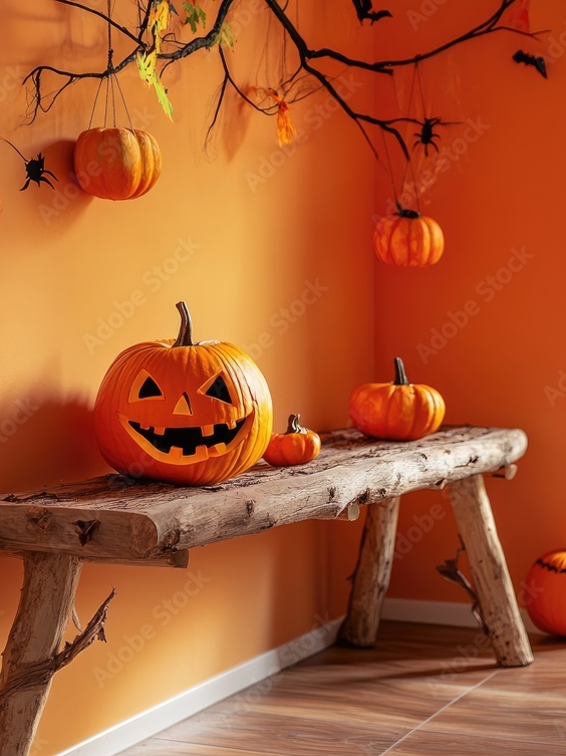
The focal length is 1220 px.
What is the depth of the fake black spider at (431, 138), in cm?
341.4
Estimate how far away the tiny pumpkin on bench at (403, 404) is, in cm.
293.6
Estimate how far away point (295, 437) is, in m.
2.539
